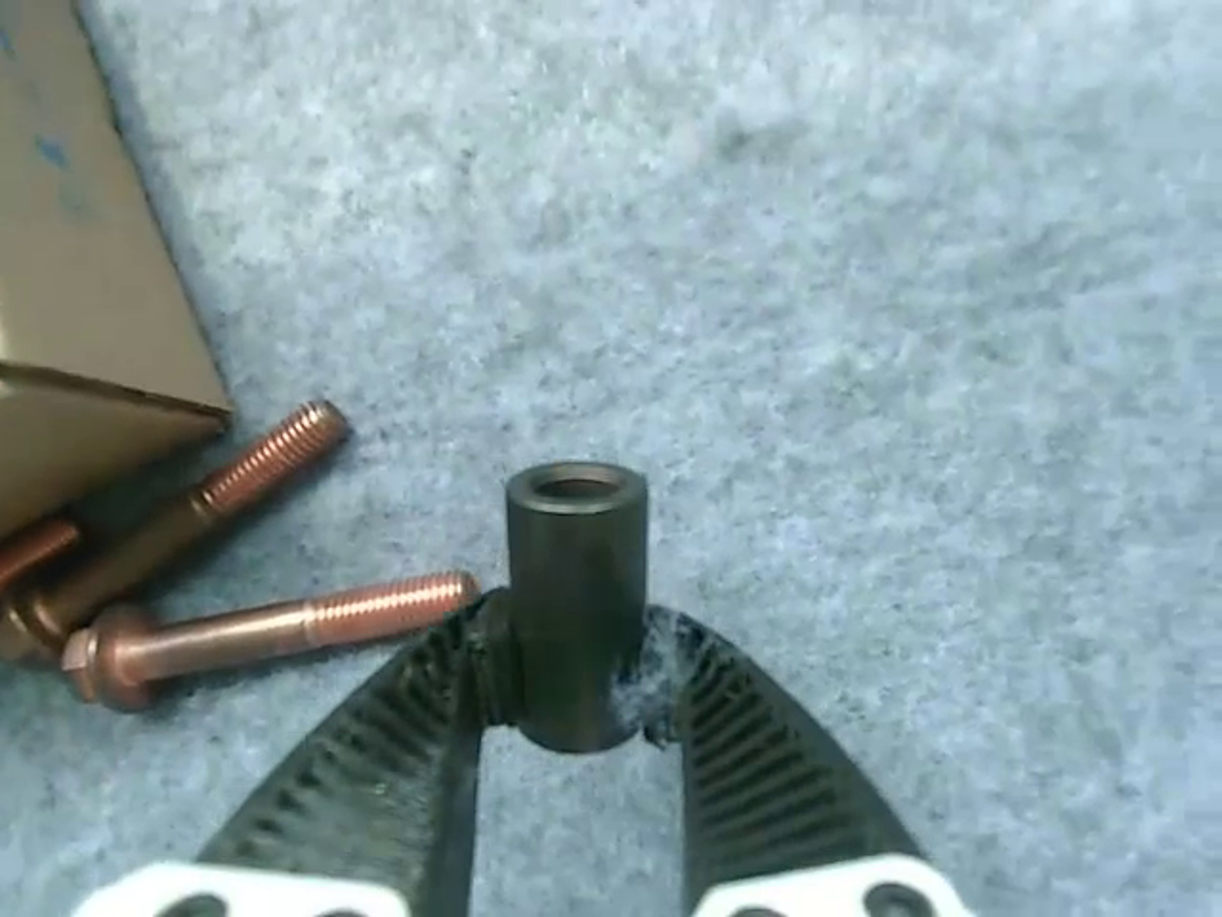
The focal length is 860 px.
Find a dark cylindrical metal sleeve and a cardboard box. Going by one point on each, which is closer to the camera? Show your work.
Dark cylindrical metal sleeve: pixel (579, 514), depth ≈ 10.2 cm
Cardboard box: pixel (107, 373), depth ≈ 13.5 cm
Depths: 10.2 < 13.5
Closer: dark cylindrical metal sleeve
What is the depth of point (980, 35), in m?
0.151
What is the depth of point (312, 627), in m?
0.156
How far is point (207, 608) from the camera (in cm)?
16.8
